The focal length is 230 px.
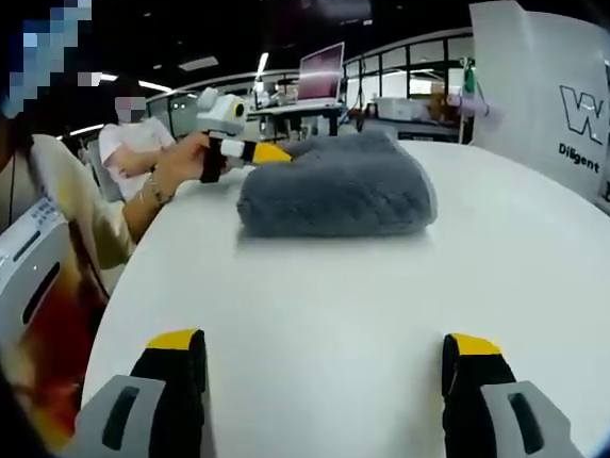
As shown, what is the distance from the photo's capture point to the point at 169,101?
15.127ft

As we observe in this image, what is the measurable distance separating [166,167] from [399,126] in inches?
85.41

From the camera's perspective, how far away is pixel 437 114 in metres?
2.105

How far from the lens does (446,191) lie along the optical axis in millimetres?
311

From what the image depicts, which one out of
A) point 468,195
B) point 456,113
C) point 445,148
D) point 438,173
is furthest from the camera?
point 456,113

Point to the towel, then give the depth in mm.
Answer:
(339,185), 190 mm

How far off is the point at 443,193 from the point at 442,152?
1.310ft

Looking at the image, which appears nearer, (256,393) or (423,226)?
(256,393)

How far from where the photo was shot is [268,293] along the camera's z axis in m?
0.158

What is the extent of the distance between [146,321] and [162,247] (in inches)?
4.39

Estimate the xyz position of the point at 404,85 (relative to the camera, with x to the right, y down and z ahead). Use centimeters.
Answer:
(197.4, -296.6, 362.0)

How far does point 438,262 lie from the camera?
171 millimetres

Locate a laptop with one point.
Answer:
(320, 74)

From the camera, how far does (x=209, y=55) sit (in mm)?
3622

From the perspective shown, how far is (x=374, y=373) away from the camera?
0.098 m

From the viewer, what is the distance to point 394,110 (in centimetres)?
190.6

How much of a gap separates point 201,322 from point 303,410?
90mm

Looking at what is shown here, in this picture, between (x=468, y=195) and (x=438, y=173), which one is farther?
(x=438, y=173)

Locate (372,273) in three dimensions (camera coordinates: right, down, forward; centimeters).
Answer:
(5.2, 3.5, 16.9)
